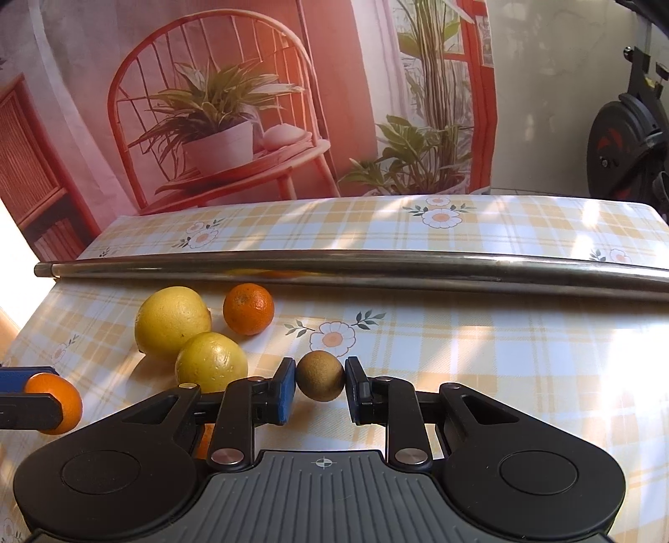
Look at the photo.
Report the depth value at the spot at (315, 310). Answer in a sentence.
The photo places the spot at (315, 310) at a depth of 228 mm.
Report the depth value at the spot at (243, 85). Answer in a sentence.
The photo places the spot at (243, 85) at a depth of 468 mm.
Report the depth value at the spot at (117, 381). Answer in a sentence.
The photo places the spot at (117, 381) at a depth of 218 mm.
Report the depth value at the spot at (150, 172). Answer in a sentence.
The photo places the spot at (150, 172) at a depth of 521 mm.
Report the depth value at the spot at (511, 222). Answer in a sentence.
The photo places the spot at (511, 222) at a depth of 250 mm.
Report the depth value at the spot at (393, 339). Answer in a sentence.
The photo places the spot at (393, 339) at a depth of 195 mm.
